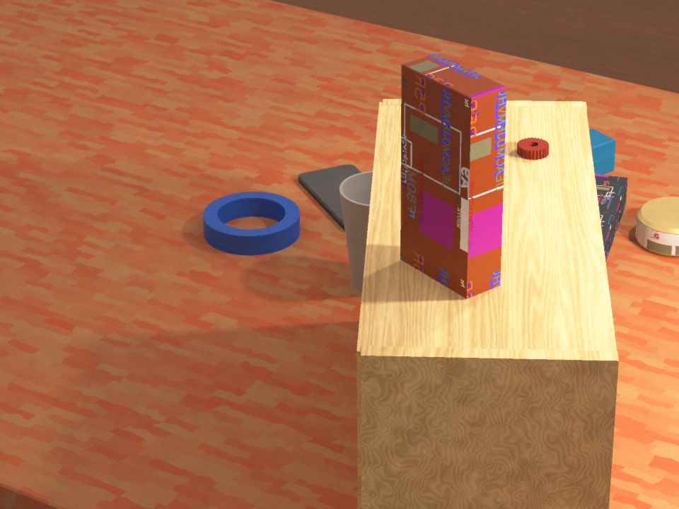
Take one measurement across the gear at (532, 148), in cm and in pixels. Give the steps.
Physical span: about 2.8 cm
Endpoints: (517, 148), (548, 148)
Span in pixels = 548 - 517 = 31 px
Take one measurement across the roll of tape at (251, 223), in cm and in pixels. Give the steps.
Physical span: about 10.6 cm
Endpoints: (203, 223), (299, 223)
Span in pixels = 299 - 203 = 96 px
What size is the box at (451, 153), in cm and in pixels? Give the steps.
Physical span: about 18.3 cm
Endpoints: (447, 287), (454, 62)
Span in pixels = sqrt((454 - 447)^2 + (287 - 62)^2) = 225 px
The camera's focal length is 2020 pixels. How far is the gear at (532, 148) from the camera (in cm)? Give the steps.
Distance = focal length * physical span / span in pixels = 2020 * 2.8 / 31 = 182.5 cm
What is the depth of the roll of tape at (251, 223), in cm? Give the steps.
Distance = focal length * physical span / span in pixels = 2020 * 10.6 / 96 = 223.0 cm
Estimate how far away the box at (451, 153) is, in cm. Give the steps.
Distance = focal length * physical span / span in pixels = 2020 * 18.3 / 225 = 164.3 cm
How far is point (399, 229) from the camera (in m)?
1.726
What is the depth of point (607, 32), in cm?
486.6
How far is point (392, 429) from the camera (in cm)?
157.5
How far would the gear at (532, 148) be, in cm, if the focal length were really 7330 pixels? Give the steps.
Distance = focal length * physical span / span in pixels = 7330 * 2.8 / 31 = 662.1 cm
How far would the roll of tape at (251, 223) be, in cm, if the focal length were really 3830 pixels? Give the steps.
Distance = focal length * physical span / span in pixels = 3830 * 10.6 / 96 = 422.9 cm
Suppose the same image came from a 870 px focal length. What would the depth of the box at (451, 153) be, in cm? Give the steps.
Distance = focal length * physical span / span in pixels = 870 * 18.3 / 225 = 70.8 cm
